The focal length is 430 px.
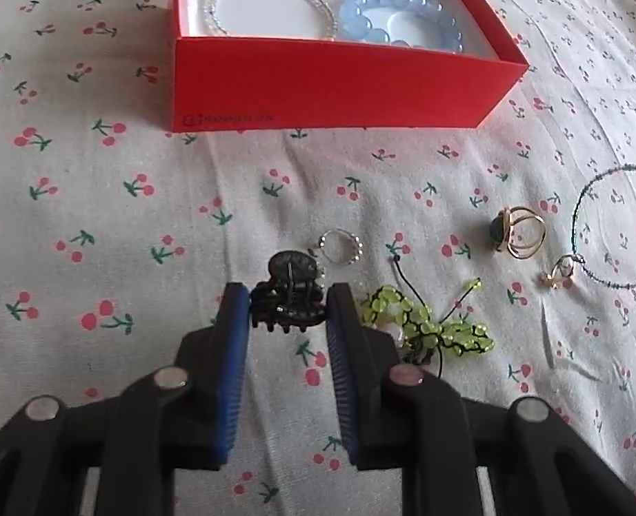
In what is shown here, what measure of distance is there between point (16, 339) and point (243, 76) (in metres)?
0.133

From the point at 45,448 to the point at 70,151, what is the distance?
135 millimetres

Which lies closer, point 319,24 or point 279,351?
point 279,351

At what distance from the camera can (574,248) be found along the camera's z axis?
0.710 ft

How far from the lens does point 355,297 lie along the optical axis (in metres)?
0.175

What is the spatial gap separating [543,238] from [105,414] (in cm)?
20.4

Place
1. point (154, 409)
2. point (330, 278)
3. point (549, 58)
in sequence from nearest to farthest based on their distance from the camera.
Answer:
point (154, 409)
point (330, 278)
point (549, 58)

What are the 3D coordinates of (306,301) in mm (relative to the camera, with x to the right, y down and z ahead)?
(-3, 13, 125)

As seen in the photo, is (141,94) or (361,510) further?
(141,94)

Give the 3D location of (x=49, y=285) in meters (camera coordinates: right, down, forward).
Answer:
(-0.097, 0.013, 0.133)

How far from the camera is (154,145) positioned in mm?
168

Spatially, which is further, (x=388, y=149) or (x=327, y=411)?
(x=388, y=149)

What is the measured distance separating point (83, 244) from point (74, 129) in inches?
2.18

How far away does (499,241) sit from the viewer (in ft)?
0.647

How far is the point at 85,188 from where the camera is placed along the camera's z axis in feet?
0.487

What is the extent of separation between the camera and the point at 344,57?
15.5 centimetres

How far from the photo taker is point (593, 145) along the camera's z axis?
0.861ft

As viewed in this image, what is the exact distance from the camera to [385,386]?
8.1cm

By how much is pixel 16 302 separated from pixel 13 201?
0.042m

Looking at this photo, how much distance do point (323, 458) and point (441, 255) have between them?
0.104 meters

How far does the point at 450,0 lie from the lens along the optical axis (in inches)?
8.49

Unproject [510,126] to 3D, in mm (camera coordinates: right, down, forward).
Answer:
(124, -79, 241)

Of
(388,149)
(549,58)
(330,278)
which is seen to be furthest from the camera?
(549,58)
